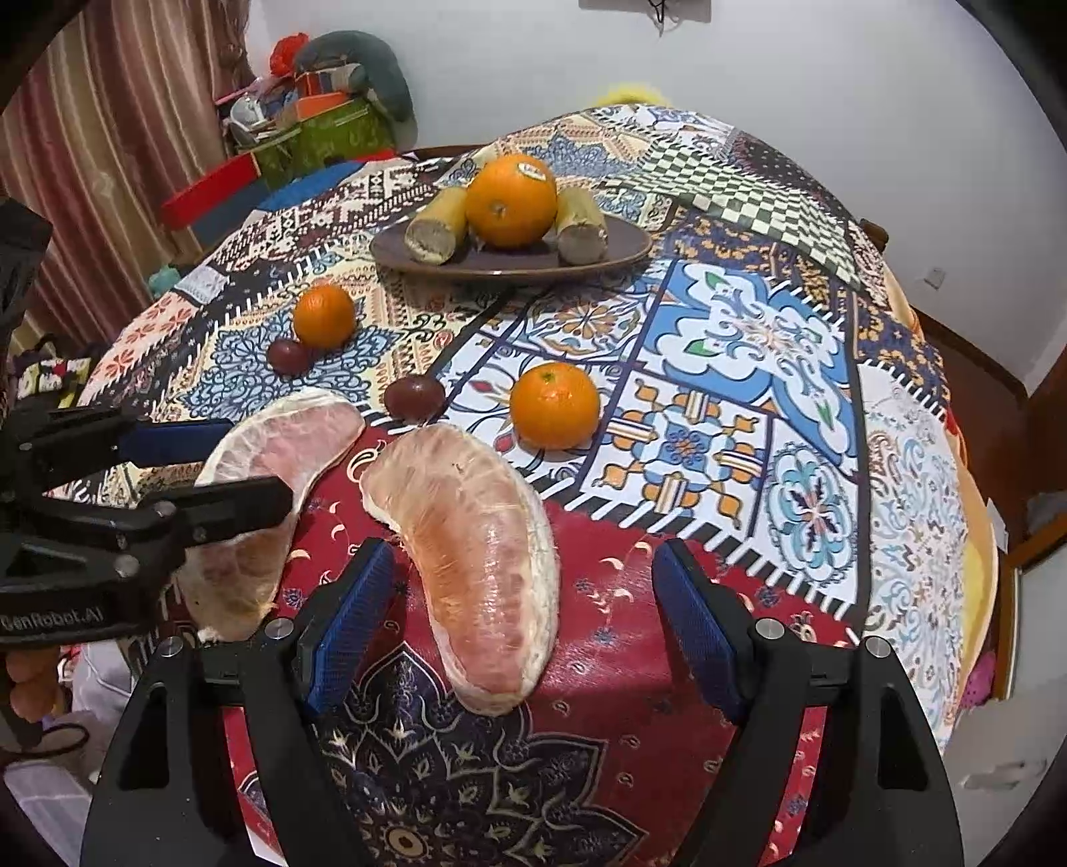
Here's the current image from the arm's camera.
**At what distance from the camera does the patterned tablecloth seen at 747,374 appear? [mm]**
172

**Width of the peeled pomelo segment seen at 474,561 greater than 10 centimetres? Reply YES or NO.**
NO.

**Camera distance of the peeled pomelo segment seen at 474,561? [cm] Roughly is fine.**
11

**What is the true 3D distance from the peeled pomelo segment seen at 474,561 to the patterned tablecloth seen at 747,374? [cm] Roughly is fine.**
15

